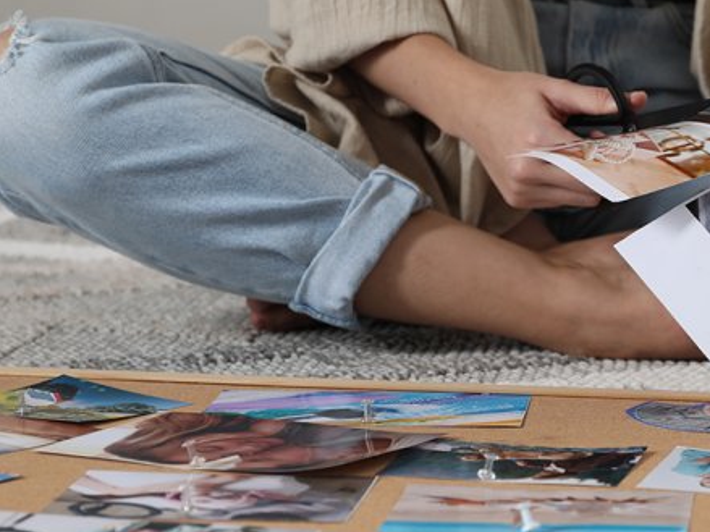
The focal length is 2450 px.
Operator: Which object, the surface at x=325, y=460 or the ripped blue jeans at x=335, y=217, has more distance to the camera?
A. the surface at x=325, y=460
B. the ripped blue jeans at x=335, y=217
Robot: B
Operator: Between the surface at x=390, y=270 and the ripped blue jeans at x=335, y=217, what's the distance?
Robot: 0.05 m
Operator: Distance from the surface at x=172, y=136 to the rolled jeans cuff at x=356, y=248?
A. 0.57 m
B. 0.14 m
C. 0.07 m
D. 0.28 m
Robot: B
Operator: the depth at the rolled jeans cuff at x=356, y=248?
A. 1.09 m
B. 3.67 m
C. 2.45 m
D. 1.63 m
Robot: D
